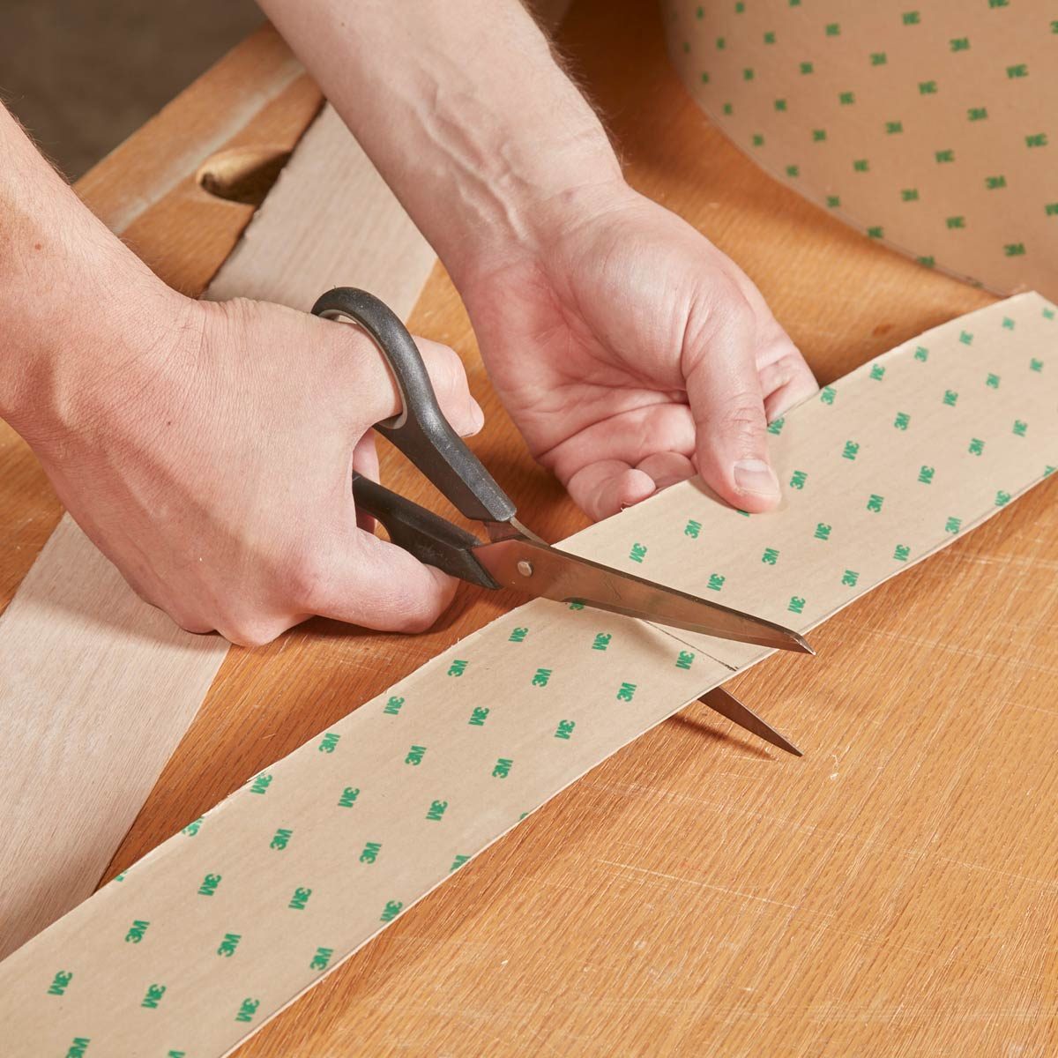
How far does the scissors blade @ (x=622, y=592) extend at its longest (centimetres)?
10.4cm
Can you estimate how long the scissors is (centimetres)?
20.3cm
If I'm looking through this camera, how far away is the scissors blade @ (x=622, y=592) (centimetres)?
53.1cm
